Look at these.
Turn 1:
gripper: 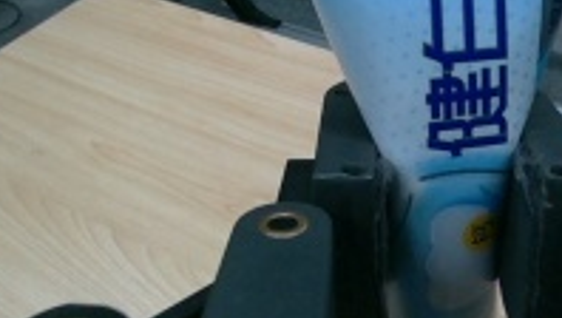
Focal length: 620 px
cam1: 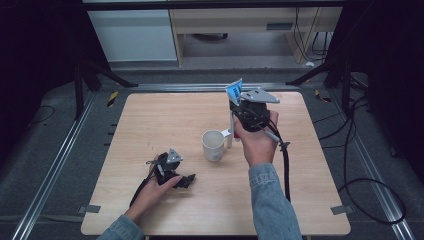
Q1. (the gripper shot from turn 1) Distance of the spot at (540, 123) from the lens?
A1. 3.3 inches

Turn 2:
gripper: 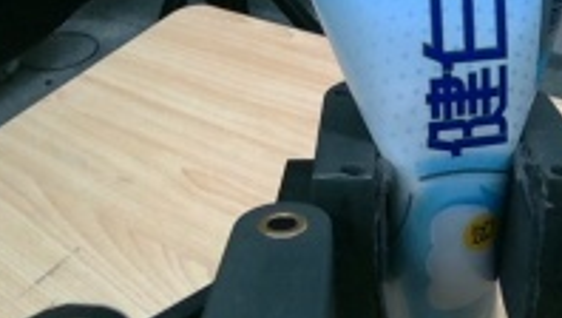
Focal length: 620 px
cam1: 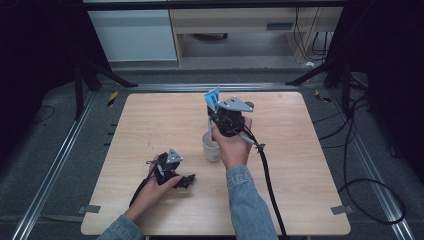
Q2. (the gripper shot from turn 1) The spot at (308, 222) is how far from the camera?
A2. 2.9 inches

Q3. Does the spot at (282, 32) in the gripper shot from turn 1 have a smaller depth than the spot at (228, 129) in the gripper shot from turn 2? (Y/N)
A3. N

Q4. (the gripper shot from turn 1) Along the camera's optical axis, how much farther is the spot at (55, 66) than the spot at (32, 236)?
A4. 5.0 inches

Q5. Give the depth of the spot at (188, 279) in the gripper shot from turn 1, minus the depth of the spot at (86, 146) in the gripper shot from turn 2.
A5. -2.8 inches

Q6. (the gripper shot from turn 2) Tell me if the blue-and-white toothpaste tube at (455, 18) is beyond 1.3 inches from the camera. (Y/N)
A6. Y

